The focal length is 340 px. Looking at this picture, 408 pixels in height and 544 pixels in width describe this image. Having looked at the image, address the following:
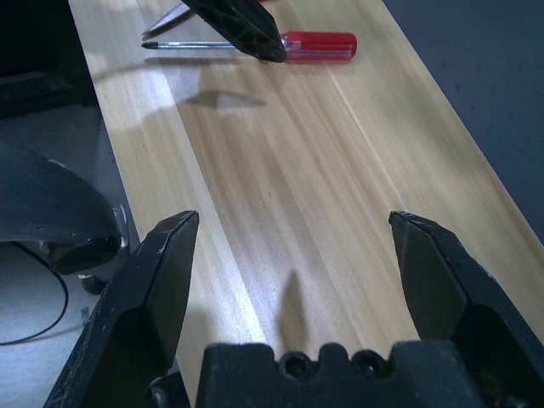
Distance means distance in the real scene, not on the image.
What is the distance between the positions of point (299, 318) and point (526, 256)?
188 millimetres

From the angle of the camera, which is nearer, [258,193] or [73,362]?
[73,362]

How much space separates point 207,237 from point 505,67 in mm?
257

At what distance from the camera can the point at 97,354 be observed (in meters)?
0.066

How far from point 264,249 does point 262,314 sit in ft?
0.138

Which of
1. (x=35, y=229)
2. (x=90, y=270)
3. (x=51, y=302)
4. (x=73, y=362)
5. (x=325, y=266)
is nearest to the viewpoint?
(x=73, y=362)

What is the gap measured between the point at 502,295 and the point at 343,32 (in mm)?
278

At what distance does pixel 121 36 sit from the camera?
0.911 feet

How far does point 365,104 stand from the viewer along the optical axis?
294 mm

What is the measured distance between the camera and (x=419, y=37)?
32.1 centimetres

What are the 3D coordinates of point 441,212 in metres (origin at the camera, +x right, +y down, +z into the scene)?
(0.136, 0.008, 0.263)

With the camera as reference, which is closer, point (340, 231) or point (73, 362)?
point (73, 362)

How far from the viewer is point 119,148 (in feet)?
0.787

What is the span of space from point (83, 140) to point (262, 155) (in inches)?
30.99

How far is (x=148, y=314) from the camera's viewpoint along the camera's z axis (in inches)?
3.05

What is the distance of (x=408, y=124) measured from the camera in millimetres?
292

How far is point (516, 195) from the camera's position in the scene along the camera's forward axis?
274mm

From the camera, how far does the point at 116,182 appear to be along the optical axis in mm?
841

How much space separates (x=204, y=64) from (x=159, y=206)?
13.2 cm

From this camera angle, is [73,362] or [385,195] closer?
[73,362]

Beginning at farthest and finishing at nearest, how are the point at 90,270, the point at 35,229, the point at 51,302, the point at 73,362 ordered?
the point at 51,302 > the point at 90,270 > the point at 35,229 > the point at 73,362

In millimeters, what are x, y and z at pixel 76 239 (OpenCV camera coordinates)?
(-228, 44, 401)

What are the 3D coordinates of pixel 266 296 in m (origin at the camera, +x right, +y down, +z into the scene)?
(-0.001, 0.061, 0.218)
